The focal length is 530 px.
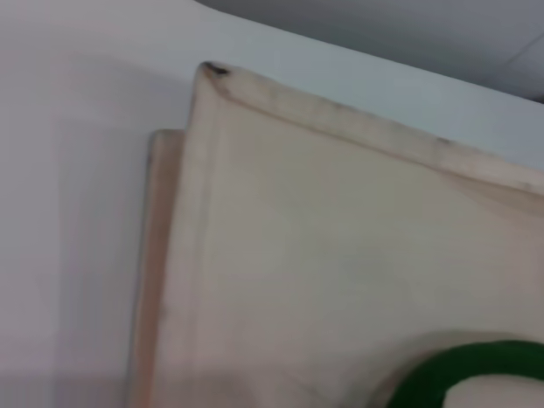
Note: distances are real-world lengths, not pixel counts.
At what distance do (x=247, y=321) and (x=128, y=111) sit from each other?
0.383 feet

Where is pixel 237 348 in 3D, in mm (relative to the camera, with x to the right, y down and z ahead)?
(-15, 63, 234)

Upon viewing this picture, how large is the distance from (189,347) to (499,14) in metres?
0.290

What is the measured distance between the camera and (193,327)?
228 mm

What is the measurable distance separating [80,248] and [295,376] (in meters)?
0.110

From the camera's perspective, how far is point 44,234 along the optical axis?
0.221 m

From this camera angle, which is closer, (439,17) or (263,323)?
(263,323)

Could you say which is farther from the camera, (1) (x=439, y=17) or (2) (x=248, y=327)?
(1) (x=439, y=17)

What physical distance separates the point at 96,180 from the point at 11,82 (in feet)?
0.185

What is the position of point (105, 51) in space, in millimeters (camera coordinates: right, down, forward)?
(-82, -75, 265)

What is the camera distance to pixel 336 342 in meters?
0.259

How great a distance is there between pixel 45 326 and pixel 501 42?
34.3 cm

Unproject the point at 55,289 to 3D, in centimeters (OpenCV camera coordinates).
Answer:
(-8.7, 3.5, 21.5)

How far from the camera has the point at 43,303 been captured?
21.1 cm

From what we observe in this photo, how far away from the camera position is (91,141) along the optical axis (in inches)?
9.69

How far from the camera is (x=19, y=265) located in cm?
21.2

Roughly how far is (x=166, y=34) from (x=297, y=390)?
19.4cm

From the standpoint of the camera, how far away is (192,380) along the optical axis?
22.1 centimetres

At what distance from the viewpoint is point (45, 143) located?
235 millimetres

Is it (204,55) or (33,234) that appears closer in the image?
(33,234)

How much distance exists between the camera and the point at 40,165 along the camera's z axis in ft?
0.755
